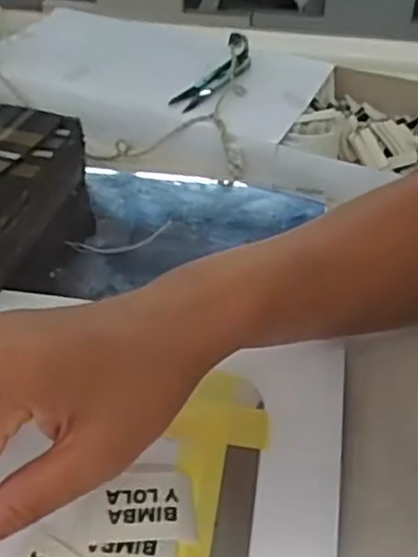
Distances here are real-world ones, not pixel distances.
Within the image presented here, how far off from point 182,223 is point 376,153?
18.2cm

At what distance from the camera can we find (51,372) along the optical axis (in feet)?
0.78

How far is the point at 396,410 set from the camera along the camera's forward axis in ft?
1.24

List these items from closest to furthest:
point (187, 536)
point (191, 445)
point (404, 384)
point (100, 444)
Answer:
point (100, 444), point (187, 536), point (191, 445), point (404, 384)

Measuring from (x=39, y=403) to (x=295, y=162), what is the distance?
332 mm

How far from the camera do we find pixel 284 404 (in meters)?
0.37

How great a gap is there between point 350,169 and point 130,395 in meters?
0.31

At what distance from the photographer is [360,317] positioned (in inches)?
14.44

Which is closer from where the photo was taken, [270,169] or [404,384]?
[404,384]

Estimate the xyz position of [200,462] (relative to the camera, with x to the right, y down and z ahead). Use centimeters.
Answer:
(-0.4, 9.1, 33.7)

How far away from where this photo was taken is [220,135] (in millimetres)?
535

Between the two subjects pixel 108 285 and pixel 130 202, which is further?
pixel 130 202

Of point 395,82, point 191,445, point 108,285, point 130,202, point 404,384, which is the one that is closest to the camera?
point 191,445

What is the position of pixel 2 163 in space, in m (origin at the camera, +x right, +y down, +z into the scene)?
(-0.132, -0.074, 0.441)

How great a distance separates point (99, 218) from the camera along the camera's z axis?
19.03 inches

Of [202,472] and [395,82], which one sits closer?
[202,472]

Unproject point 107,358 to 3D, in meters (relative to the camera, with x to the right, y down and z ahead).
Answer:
(-0.038, 0.030, 0.254)

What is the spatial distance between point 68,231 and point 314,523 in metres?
0.26

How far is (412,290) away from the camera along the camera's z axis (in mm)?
371

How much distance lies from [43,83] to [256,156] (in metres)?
0.21

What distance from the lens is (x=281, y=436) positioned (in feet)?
1.17

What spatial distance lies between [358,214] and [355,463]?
13.3 centimetres

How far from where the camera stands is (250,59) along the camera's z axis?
0.61 metres
